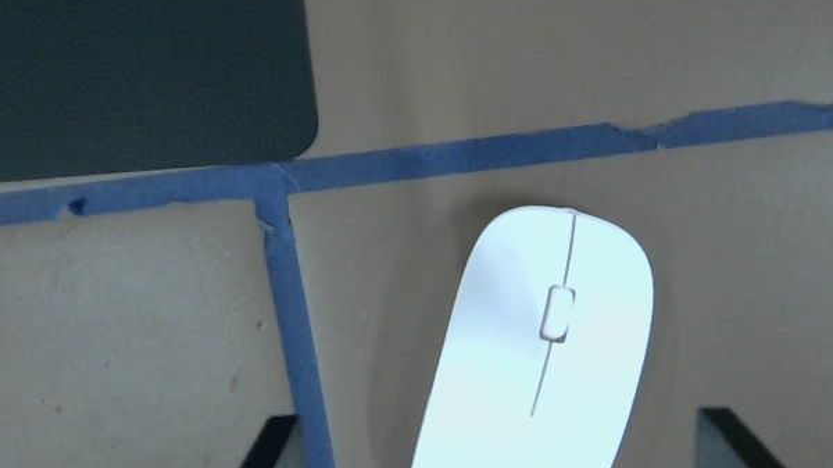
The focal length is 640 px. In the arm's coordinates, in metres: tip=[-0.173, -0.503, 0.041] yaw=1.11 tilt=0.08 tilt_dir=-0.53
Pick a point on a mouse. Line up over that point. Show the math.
Mouse: pixel (542, 358)
Going straight down, the gripper lands at: (489, 378)
Gap right in the picture ≈ 0.016 m
Gap up in the picture ≈ 0.007 m
Picture right, in the arm's axes = (cos(yaw), sin(yaw)) = (cos(1.11), sin(1.11)) = (0.445, 0.896)
Picture up, in the arm's axes = (-sin(yaw), cos(yaw)) = (-0.896, 0.445)
Move = gap right · picture right + gap up · picture up = 0.016 · (0.445, 0.896) + 0.007 · (-0.896, 0.445) = (0.001, 0.017) m
New position = tip + move = (-0.173, -0.503) + (0.001, 0.017) = (-0.172, -0.486) m
Distance to move = √(0.001² + 0.017²) = 0.017 m
Lined up before the move (within 0.02 m)? 0.017 < 0.02, so yes
